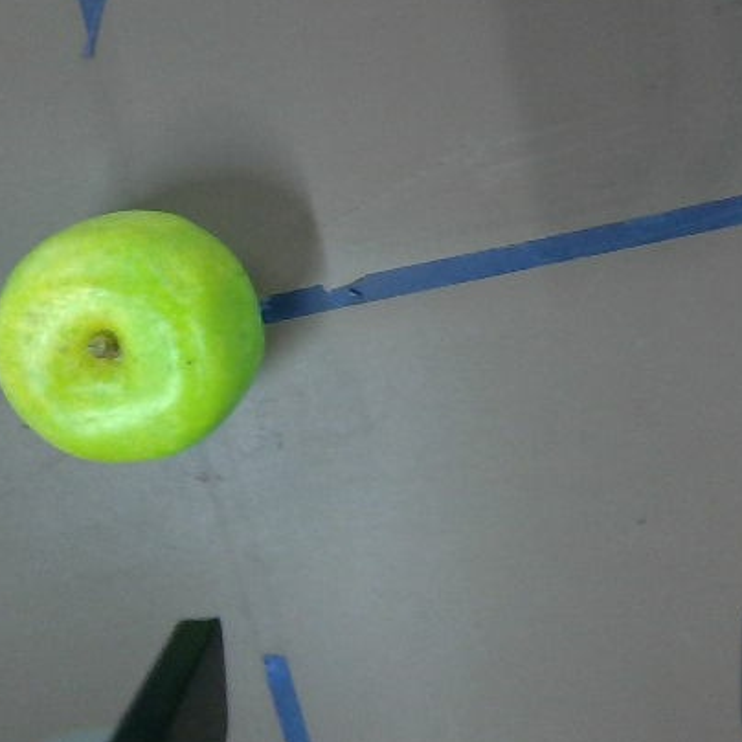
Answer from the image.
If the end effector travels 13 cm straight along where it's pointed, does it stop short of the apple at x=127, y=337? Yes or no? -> no
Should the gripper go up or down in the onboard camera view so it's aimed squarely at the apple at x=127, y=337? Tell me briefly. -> Direction: up.
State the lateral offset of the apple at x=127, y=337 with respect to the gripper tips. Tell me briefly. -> Best guess: 9.7 cm left.
